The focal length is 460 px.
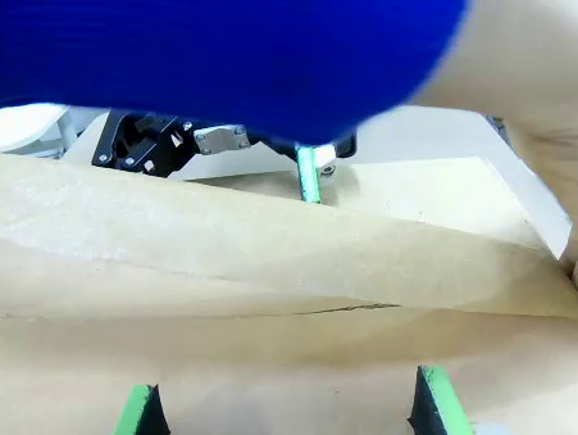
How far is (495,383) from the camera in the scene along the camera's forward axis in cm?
18.9

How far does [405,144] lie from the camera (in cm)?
53.0

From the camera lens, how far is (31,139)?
0.724m

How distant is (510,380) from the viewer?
0.192 meters

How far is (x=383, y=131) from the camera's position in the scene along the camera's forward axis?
56.5cm

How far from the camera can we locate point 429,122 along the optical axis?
1.904ft

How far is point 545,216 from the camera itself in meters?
0.399

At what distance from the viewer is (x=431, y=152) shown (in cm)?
51.7
